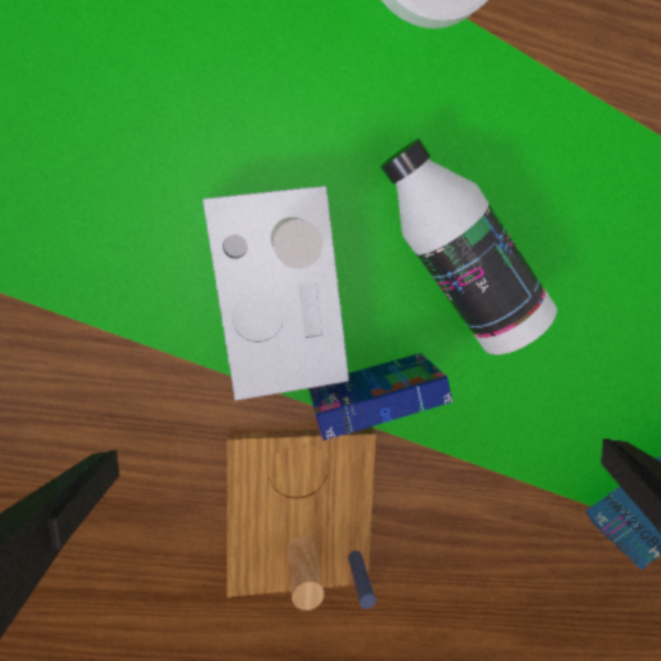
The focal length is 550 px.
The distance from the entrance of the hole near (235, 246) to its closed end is 0.7 in.
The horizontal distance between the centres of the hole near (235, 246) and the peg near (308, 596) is 8.9 in.
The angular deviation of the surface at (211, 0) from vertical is 90°.
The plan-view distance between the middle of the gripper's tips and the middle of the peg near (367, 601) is 8.4 in.
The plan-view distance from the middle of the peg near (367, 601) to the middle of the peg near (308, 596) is 1.6 in.
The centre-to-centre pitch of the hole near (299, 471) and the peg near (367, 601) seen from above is 3.3 in.
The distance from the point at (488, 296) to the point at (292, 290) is 4.9 in.
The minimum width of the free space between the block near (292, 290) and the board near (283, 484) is 1.4 in.
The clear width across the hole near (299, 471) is 1.7 in.
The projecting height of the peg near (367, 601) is 1.9 in.
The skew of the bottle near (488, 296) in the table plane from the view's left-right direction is 52°.
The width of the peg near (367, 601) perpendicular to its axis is 0.4 in.
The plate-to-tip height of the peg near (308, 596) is 2.0 in.
